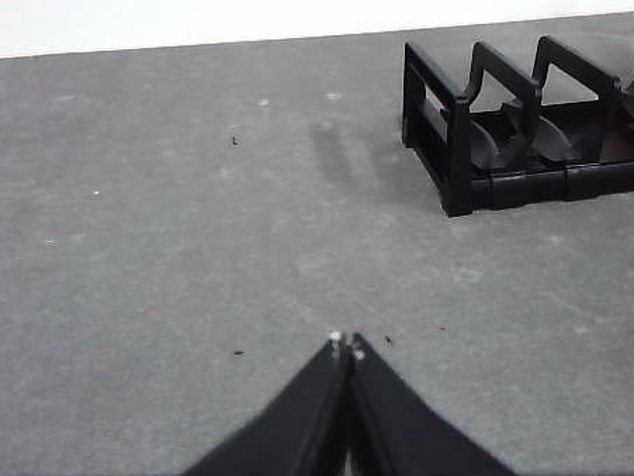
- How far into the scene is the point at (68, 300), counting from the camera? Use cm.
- about 35.2 centimeters
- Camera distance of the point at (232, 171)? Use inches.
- about 18.6 inches
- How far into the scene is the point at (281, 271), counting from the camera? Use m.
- about 0.366 meters
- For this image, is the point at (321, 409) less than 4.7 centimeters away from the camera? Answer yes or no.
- no
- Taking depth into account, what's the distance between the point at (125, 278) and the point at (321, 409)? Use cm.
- about 29.2 centimeters
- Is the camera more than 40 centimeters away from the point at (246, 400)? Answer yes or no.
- no
